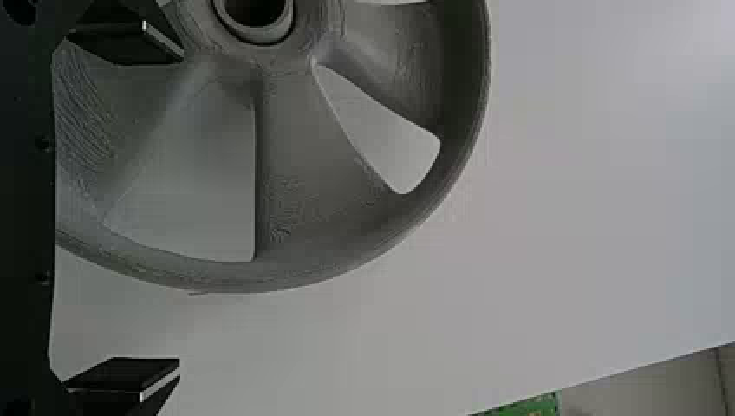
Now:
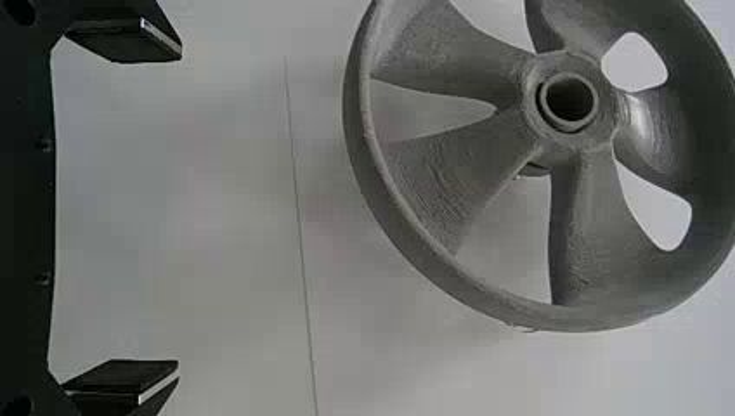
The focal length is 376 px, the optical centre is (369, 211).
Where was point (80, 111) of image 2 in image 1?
out of view
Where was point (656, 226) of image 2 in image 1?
hidden
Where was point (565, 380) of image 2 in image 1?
[319, 334]
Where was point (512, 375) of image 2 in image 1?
[259, 332]
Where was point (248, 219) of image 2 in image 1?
out of view
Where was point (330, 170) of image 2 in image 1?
hidden
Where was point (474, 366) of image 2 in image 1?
[215, 325]
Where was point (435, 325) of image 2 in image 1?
hidden
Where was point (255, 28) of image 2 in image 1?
out of view
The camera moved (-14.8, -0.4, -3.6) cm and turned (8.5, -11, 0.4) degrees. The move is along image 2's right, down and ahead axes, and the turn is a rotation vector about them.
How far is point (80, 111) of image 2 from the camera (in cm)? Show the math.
In image 1: out of view, so can't triangulate
Depth by eye ≈ 35.6 cm
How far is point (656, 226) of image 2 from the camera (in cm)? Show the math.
In image 1: hidden, so can't triangulate
Depth by eye ≈ 33.8 cm
